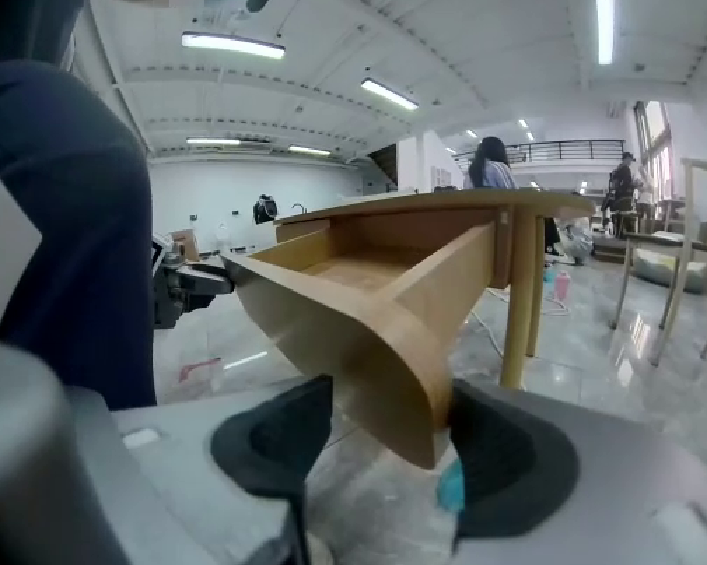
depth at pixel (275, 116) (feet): 12.3
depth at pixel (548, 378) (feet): 1.4
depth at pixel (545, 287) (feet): 3.6
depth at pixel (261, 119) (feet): 12.5
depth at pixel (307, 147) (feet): 16.2
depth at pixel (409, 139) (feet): 15.7
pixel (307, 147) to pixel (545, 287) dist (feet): 19.1
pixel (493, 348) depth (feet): 2.0
